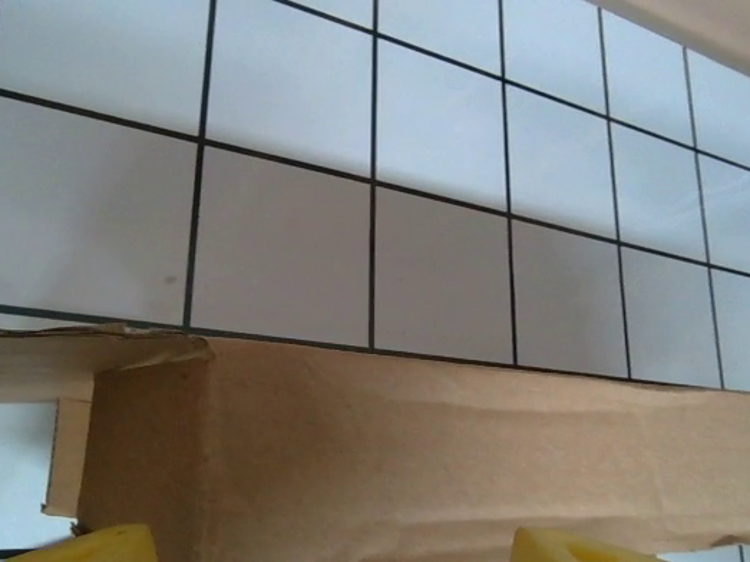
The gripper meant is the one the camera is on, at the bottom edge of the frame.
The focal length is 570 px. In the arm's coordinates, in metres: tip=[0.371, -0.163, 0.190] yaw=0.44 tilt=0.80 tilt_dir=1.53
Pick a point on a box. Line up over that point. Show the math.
Box: at (284, 469)
Spot straight below the gripper: (296, 543)
Offset right in the image ≈ -0.003 m
Offset up in the image ≈ 0.014 m
Image right, in the arm's axes = (cos(yaw), sin(yaw)) = (cos(0.44), sin(0.44)) = (0.905, 0.426)
Image up, in the arm's axes = (-sin(yaw), cos(yaw)) = (-0.426, 0.905)
Move = offset right × image right + offset up × image up = -0.003 × (0.905, 0.426) + 0.014 × (-0.426, 0.905) = (-0.009, 0.011) m
Goal = tip + move = (0.371, -0.163) + (-0.009, 0.011) = (0.362, -0.152) m
Distance to move = √((-0.009)² + 0.011²) = 0.014 m
Lined up before moving (within 0.02 m)? 0.014 < 0.02, so yes
